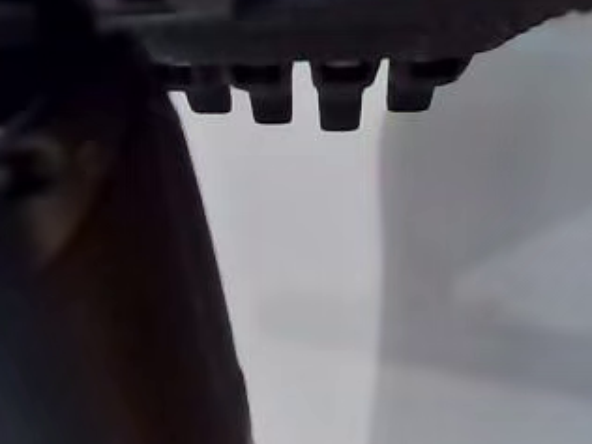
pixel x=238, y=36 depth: 6 cm
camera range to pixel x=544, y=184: 15 cm
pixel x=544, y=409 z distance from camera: 16 cm
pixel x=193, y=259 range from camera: 6 cm
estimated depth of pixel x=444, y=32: 7 cm
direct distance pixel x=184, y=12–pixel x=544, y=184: 13 cm
